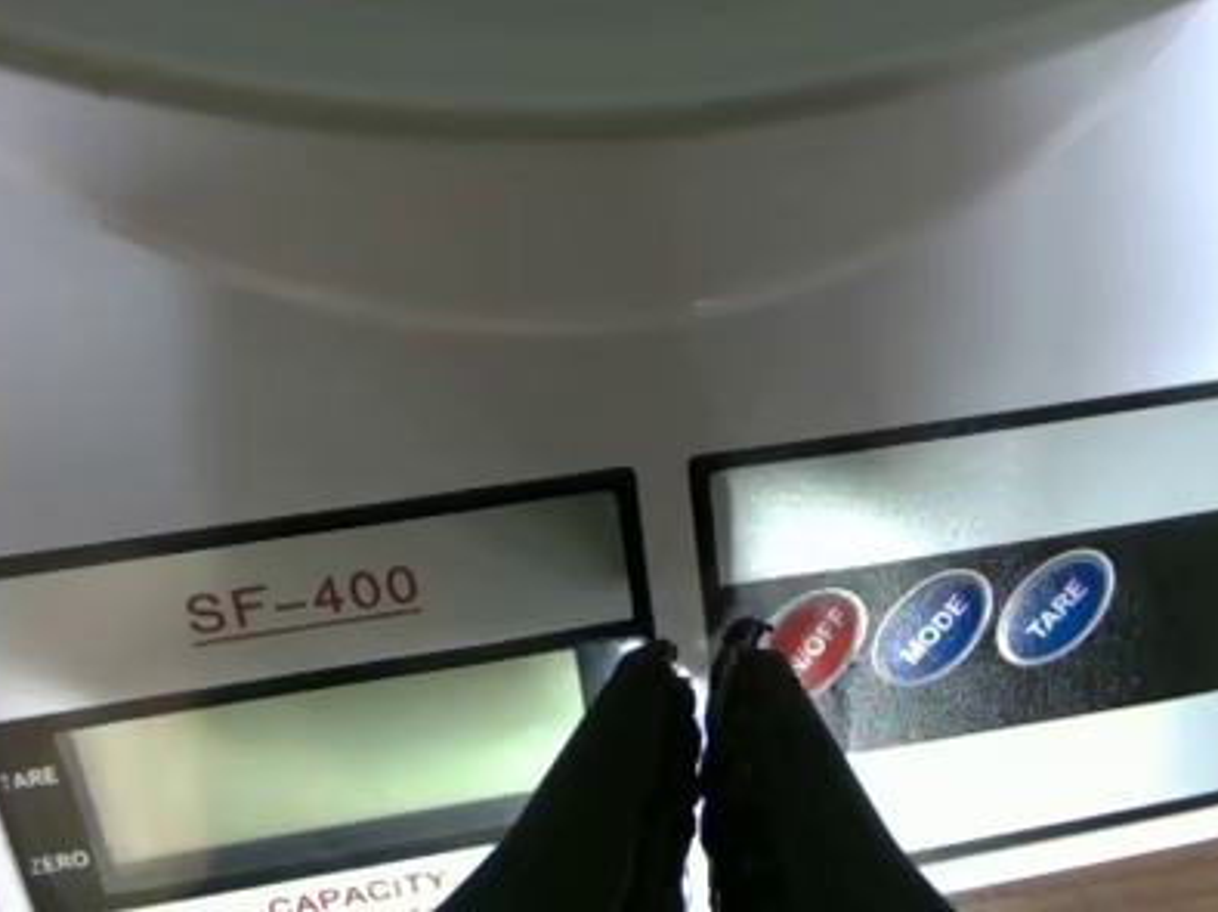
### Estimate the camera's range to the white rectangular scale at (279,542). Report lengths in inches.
~3.9 in

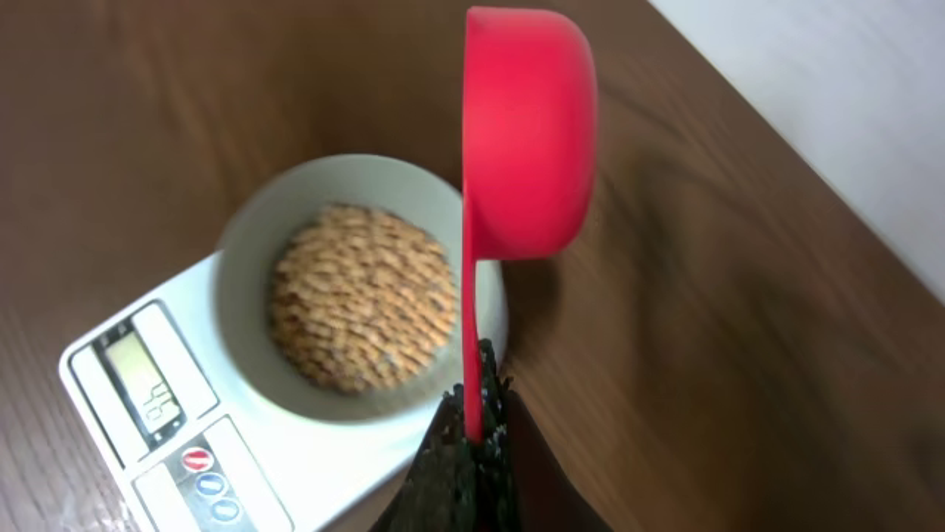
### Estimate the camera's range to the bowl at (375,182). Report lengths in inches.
~9.2 in

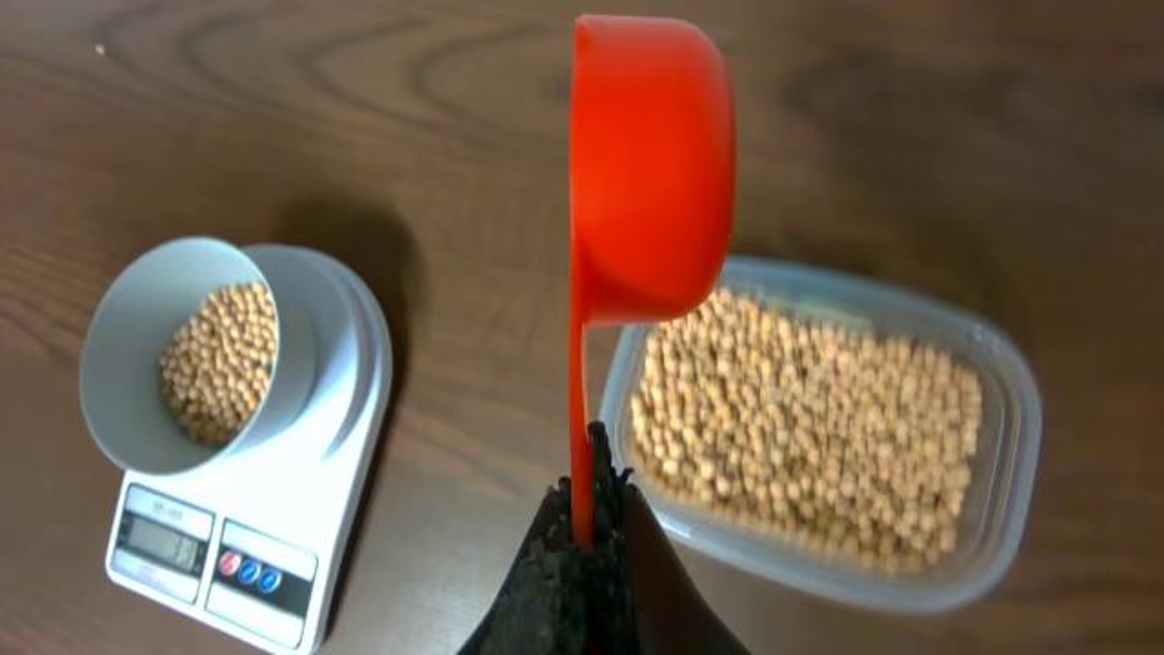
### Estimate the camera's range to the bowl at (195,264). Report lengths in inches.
~12.4 in

